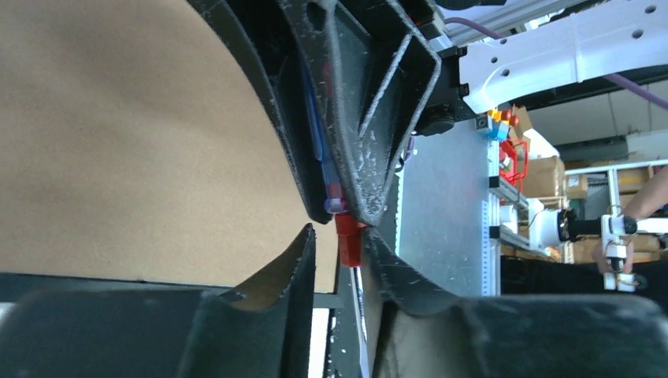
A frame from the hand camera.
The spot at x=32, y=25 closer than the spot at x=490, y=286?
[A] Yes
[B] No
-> A
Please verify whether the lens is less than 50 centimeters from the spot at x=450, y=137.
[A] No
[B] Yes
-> A
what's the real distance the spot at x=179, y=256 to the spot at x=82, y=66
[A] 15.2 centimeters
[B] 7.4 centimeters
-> A
